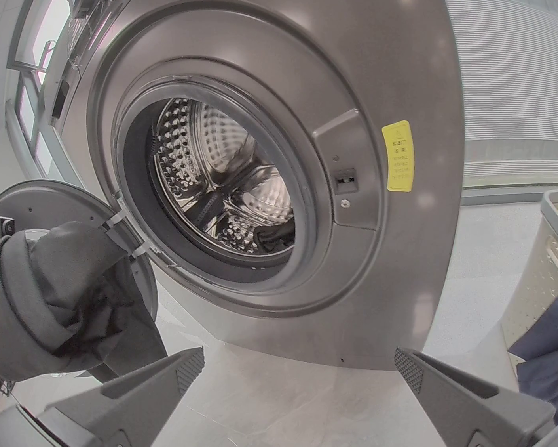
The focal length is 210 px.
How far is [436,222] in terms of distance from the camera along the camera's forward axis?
5.99 inches

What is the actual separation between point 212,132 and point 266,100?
43.6 cm

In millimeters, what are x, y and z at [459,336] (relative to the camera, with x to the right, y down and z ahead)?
(430, 261, 335)

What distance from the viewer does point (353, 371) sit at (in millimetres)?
381

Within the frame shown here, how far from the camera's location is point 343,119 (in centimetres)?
14.4

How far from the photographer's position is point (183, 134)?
0.510 metres

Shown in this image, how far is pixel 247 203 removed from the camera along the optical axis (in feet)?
2.049

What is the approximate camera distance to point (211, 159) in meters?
0.580

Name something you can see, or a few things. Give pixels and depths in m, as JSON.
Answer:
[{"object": "yellow sticker", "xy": [398, 157], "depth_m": 0.137}]

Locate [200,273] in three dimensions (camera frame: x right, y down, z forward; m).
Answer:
(-0.148, 0.091, 0.367)

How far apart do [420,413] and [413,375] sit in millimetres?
415

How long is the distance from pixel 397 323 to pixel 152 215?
446mm

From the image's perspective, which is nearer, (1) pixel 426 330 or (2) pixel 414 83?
(2) pixel 414 83

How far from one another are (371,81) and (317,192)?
3.98 inches

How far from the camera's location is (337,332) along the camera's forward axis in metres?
0.317

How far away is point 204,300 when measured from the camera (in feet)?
1.392

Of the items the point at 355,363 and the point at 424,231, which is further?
the point at 355,363
